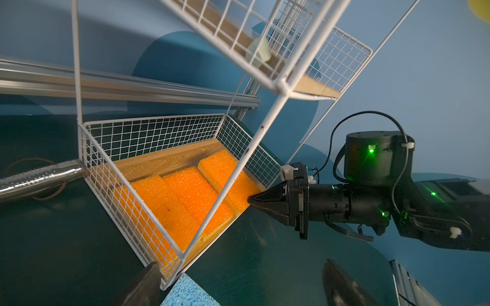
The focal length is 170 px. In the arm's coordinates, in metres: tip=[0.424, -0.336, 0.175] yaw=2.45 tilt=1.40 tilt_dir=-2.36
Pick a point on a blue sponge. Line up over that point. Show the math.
Blue sponge: at (185, 294)
Going straight down, the gripper lands: below the image
Offset right in the image ≈ 0.007 m
Offset up in the image ≈ 0.029 m
Image right, in the arm's axes = (cos(yaw), sin(yaw)) = (cos(2.45), sin(2.45)) = (-0.770, 0.638)
Image up, in the arm's axes = (-sin(yaw), cos(yaw)) = (-0.638, -0.770)
Move = offset right × image right + offset up × image up = 0.007 × (-0.770, 0.638) + 0.029 × (-0.638, -0.770) = (-0.024, -0.018) m
Goal = tip + move = (0.424, -0.336) + (-0.024, -0.018) = (0.400, -0.354) m
Length of the move = √((-0.024)² + (-0.018)²) = 0.030 m
Lined up before moving (within 0.02 m)? 0.030 ≥ 0.02, so no
